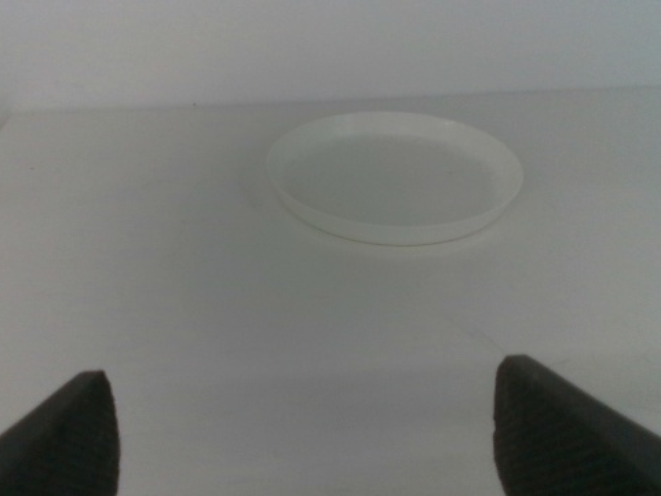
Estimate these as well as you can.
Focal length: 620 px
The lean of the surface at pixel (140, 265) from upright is 90°.
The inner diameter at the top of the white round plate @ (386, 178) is 7.0 in.
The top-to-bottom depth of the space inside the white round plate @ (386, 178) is 0.6 in.
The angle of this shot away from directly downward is 56°.
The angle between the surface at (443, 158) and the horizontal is 2°.
